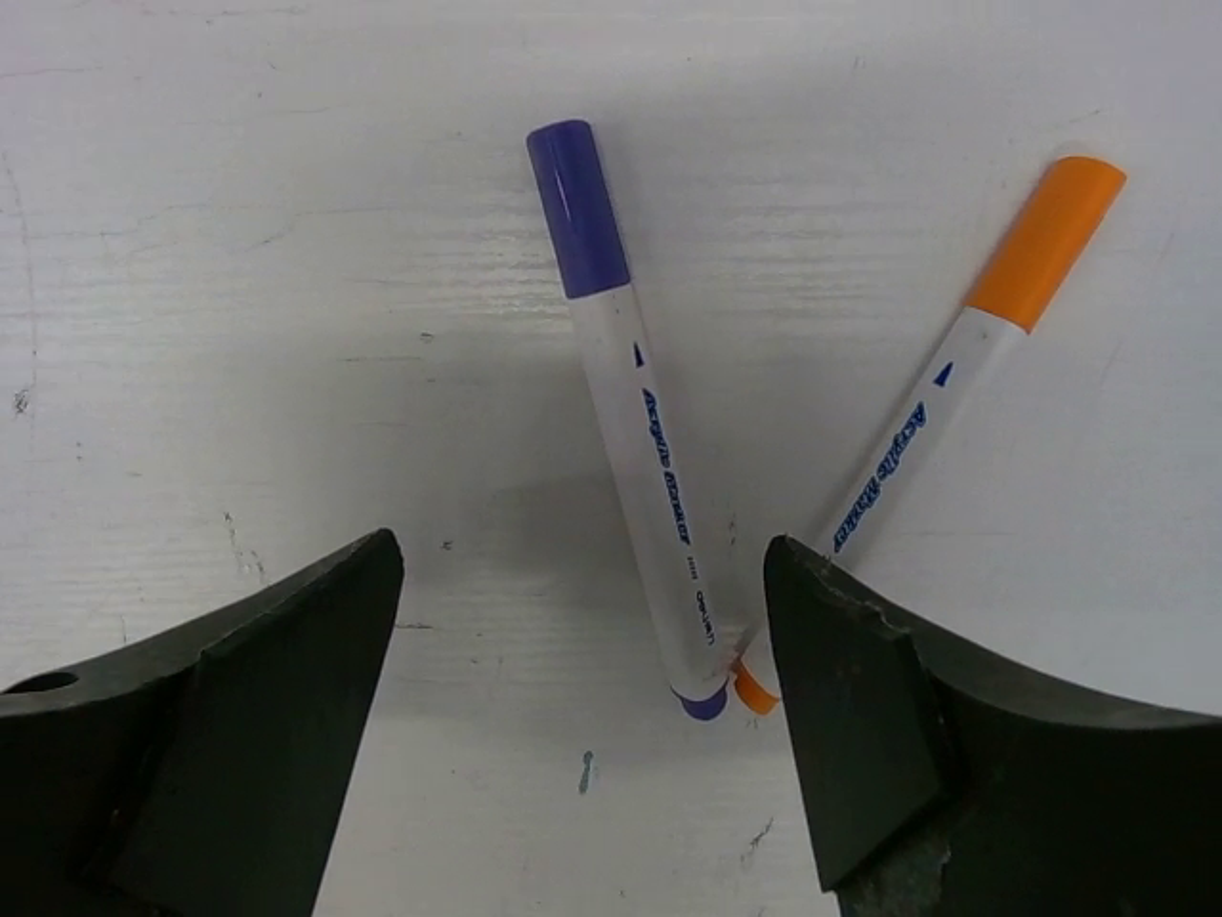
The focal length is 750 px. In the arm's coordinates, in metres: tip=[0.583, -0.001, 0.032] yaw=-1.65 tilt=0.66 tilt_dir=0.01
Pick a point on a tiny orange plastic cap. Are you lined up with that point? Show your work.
Tiny orange plastic cap: pixel (1058, 220)
Where the gripper would land if lowered straight down: (585, 535)
Gap right in the image ≈ 0.085 m
Gap up in the image ≈ 0.064 m
Image right, in the arm's axes = (cos(yaw), sin(yaw)) = (cos(-1.65), sin(-1.65)) = (-0.079, -0.997)
Image up, in the arm's axes = (-sin(yaw), cos(yaw)) = (0.997, -0.079)
Move = gap right × image right + gap up × image up = 0.085 × (-0.079, -0.997) + 0.064 × (0.997, -0.079) = (0.057, -0.090) m
Goal = tip + move = (0.583, -0.001) + (0.057, -0.090) = (0.640, -0.091) m
Distance to move = √(0.057² + (-0.090)²) = 0.107 m
Lined up (within 0.02 m)? 0.107 ≥ 0.02, so no
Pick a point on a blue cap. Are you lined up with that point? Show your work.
Blue cap: pixel (562, 148)
Where the gripper would land if lowered straight down: (585, 535)
Gap right in the image ≈ -0.003 m
Gap up in the image ≈ 0.076 m
Image right, in the arm's axes = (cos(yaw), sin(yaw)) = (cos(-1.65), sin(-1.65)) = (-0.079, -0.997)
Image up, in the arm's axes = (-sin(yaw), cos(yaw)) = (0.997, -0.079)
Move = gap right × image right + gap up × image up = -0.003 × (-0.079, -0.997) + 0.076 × (0.997, -0.079) = (0.076, -0.003) m
Goal = tip + move = (0.583, -0.001) + (0.076, -0.003) = (0.659, -0.004) m
Distance to move = √(0.076² + (-0.003)²) = 0.076 m
Lined up (within 0.02 m)? 0.076 ≥ 0.02, so no
